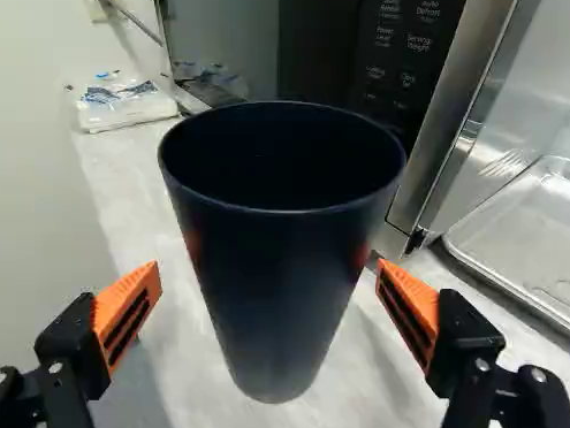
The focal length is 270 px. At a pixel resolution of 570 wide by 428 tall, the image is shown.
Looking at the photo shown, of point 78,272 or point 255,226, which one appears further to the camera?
point 78,272

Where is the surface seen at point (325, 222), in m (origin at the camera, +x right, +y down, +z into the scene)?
(0.010, 0.002, 0.072)

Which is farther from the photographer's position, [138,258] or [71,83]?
[71,83]

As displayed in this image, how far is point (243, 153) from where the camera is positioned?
0.142 meters

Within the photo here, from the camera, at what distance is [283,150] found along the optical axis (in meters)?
0.146

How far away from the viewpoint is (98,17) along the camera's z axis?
48.8 cm

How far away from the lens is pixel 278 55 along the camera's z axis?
24.8 centimetres

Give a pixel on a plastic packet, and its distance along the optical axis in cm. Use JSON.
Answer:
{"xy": [119, 105], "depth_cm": 48.2}

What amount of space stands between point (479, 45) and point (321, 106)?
0.085 m

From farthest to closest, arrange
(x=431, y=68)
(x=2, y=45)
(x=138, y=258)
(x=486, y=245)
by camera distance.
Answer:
(x=2, y=45)
(x=486, y=245)
(x=138, y=258)
(x=431, y=68)

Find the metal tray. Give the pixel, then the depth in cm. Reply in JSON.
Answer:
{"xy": [561, 259], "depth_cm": 29.3}

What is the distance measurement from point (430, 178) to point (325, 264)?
0.135 m

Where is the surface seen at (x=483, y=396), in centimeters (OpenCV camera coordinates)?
(6.8, 6.3, 10.0)

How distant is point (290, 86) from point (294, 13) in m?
0.057

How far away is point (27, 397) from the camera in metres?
0.096

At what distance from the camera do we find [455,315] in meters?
0.121

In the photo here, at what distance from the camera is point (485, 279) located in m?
0.250

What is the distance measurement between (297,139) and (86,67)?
61.1cm

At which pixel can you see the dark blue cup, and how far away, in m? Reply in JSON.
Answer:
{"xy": [278, 276], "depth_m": 0.084}

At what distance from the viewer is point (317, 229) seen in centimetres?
7.3
